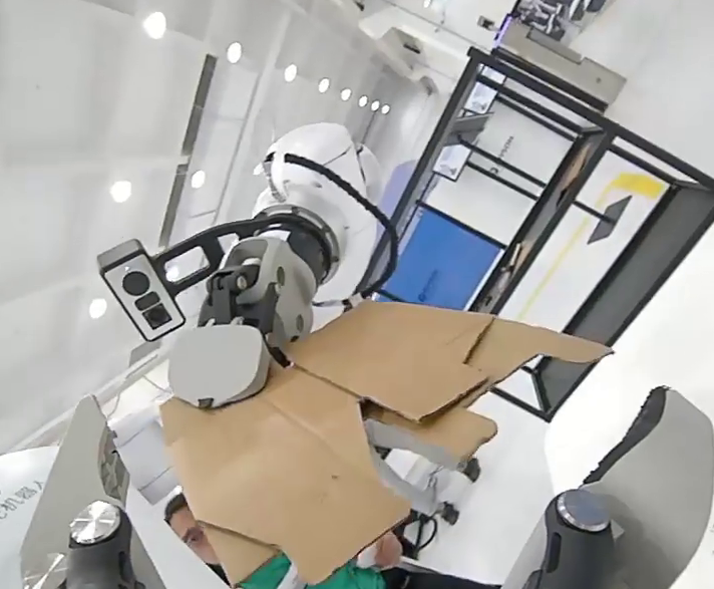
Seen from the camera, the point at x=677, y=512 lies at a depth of eight centimetres.
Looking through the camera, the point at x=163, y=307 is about thirty-four centimetres away.
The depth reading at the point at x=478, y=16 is five hundred forty-seven centimetres.
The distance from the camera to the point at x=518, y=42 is four hundred forty-eight centimetres.
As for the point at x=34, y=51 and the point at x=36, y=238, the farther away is the point at x=36, y=238.
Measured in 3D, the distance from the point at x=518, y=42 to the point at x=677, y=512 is five hundred seven centimetres.
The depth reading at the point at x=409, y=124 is six hundred sixty-two centimetres.
